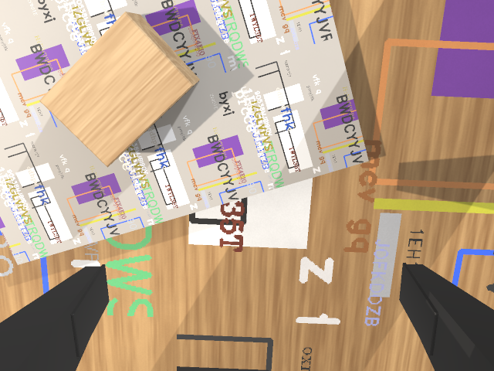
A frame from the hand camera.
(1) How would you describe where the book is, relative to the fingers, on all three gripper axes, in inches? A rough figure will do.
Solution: 1 inch to the left, 0 inches up, 4 inches forward.
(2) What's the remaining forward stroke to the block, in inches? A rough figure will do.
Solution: About 3 inches.
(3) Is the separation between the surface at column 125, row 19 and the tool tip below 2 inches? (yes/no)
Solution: No.
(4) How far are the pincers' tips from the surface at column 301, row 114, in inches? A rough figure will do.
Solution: About 5 inches.
